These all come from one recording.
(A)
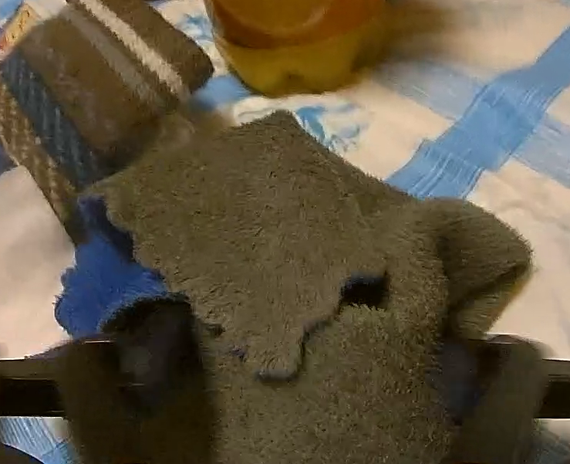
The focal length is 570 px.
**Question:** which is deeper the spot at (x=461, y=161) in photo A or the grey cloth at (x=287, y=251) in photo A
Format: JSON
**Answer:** {"result": "spot at (x=461, y=161) in photo A"}

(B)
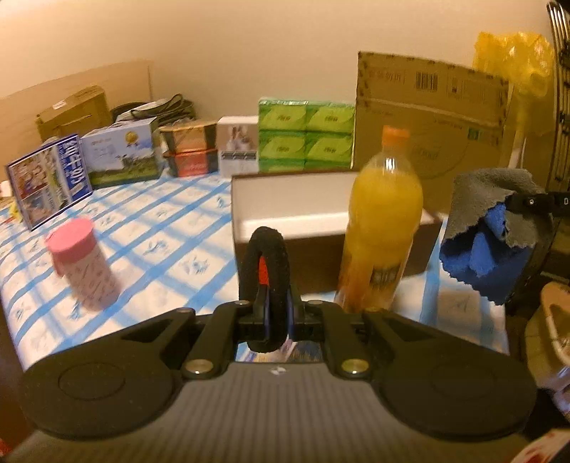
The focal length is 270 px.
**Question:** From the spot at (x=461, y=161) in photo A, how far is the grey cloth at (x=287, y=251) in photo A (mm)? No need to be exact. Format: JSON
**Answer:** {"result_mm": 105}

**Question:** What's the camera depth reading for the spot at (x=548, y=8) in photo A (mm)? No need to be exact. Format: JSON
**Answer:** {"result_mm": 262}

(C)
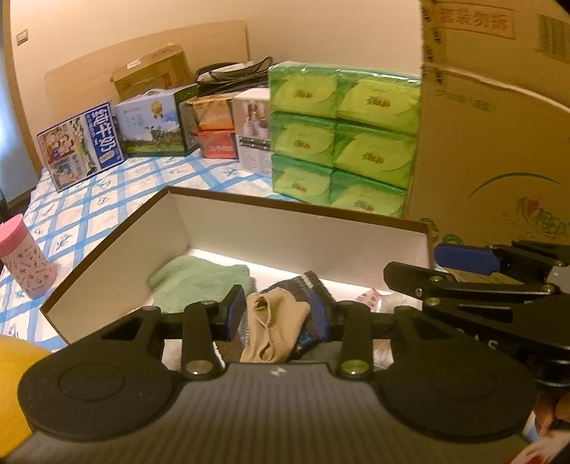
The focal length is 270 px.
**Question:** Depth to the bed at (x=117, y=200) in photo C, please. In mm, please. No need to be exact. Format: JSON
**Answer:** {"result_mm": 574}

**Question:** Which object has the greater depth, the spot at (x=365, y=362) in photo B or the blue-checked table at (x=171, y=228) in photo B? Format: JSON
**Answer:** {"result": "blue-checked table at (x=171, y=228) in photo B"}

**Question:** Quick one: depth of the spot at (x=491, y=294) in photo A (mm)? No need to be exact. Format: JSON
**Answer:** {"result_mm": 162}

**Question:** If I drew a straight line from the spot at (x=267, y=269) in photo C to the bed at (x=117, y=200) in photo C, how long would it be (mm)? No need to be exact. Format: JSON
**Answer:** {"result_mm": 453}

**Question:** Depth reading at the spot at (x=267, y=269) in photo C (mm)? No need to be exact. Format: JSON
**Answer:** {"result_mm": 367}

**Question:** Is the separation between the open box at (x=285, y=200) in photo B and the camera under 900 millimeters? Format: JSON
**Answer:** {"result": true}

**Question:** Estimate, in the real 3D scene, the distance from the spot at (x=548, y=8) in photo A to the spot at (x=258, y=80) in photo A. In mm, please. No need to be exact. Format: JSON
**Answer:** {"result_mm": 156}

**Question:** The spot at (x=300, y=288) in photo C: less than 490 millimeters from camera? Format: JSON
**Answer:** {"result": true}

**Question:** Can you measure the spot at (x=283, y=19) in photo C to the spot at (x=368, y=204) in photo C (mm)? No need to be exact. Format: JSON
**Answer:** {"result_mm": 1269}

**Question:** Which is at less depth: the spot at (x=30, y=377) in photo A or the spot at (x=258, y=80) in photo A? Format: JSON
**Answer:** {"result": "spot at (x=30, y=377) in photo A"}

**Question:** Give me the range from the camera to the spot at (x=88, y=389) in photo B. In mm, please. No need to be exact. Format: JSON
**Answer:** {"result_mm": 42}

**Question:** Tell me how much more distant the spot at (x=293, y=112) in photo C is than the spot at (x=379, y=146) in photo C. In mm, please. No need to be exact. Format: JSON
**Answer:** {"result_mm": 63}

